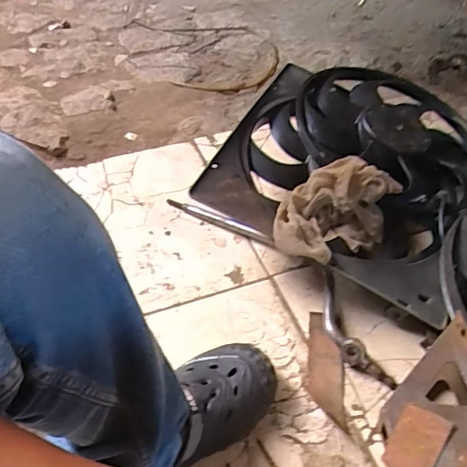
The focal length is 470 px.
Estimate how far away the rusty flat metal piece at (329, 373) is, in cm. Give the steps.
Endpoints: (310, 312), (347, 433)
Actual size ≈ 17.8 cm
Size in the image = √((347 − 310)² + (433 − 312)²) = 127 px
Distance from the camera = focal length × actual size / size in the image = 470 × 17.8 / 127 = 65.9 cm
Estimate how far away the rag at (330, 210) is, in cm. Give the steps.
Endpoints: (357, 156), (315, 260)
Actual size ≈ 17.6 cm
Size in the image = √((357 − 315)² + (260 − 156)²) = 112 px
Distance from the camera = focal length × actual size / size in the image = 470 × 17.6 / 112 = 73.9 cm
